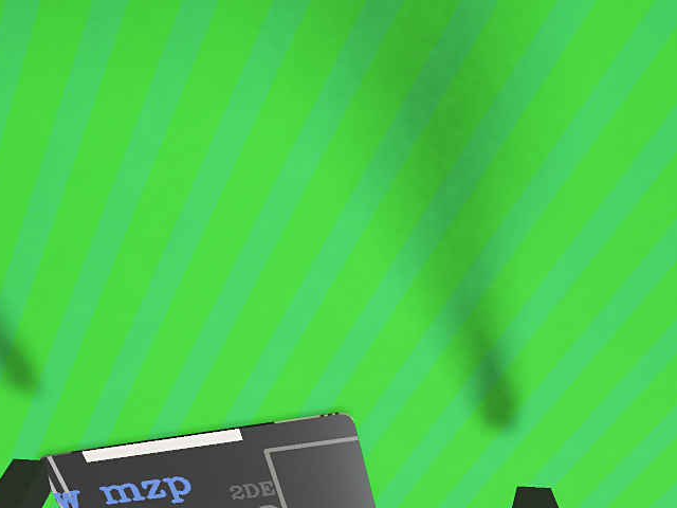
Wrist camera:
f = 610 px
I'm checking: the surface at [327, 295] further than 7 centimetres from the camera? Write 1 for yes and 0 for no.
1
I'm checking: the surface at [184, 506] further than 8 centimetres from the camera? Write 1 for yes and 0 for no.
1
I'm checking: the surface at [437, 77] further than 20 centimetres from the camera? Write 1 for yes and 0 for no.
0
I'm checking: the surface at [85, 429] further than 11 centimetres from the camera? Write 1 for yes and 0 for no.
1
